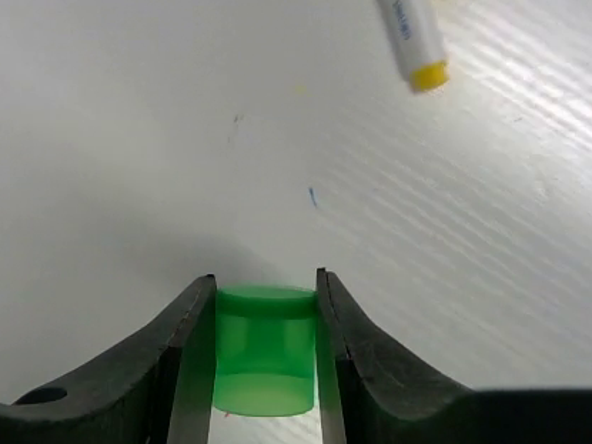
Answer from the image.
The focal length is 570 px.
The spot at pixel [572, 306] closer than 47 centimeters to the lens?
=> Yes
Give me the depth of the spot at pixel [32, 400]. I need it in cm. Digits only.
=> 7.2
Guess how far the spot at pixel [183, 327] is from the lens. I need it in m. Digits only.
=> 0.104
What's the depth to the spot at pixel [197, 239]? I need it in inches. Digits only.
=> 7.6
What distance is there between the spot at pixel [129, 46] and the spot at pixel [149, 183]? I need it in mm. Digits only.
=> 46
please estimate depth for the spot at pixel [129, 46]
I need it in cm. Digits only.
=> 18.5
